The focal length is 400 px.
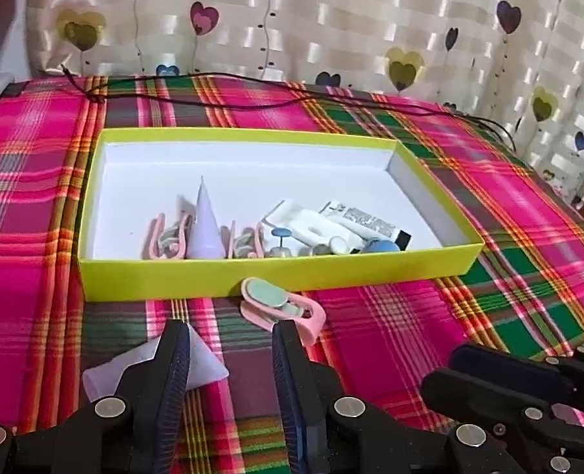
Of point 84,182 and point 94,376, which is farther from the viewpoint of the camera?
point 84,182

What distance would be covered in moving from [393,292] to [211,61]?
17.28 inches

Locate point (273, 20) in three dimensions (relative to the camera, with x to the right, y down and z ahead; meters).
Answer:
(-0.018, -0.309, 0.512)

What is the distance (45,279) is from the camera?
0.691ft

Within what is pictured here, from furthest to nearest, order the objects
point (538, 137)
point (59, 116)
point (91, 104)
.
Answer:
point (538, 137) > point (91, 104) > point (59, 116)

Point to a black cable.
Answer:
[301,91]

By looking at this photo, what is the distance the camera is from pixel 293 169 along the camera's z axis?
362 mm

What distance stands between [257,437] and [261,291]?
79 millimetres

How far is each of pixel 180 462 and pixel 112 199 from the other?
0.198m

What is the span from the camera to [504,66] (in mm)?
677

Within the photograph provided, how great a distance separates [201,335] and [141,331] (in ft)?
0.111

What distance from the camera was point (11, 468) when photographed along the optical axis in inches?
2.19

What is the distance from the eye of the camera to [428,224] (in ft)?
1.137

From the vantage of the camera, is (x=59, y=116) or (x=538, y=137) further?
(x=538, y=137)

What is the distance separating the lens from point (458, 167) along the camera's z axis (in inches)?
18.50

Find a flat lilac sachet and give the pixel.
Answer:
(201, 361)

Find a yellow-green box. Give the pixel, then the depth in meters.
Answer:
(282, 275), 0.234 meters

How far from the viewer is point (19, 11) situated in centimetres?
40.6

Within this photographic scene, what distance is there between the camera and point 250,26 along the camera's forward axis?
51.4 cm

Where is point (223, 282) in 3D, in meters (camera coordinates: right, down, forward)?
(-0.039, 0.026, 0.226)
